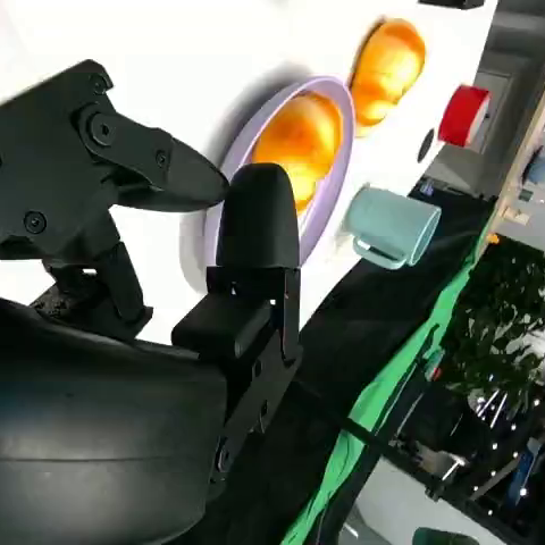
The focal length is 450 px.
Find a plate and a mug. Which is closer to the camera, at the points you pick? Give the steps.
Plate: at (313, 85), depth: about 31.7 cm
Mug: at (392, 225), depth: about 53.1 cm
Comparison: 31.7 < 53.1
Closer to the camera: plate
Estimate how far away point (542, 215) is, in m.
2.243
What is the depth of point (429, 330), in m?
1.085
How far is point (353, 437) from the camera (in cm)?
88.5
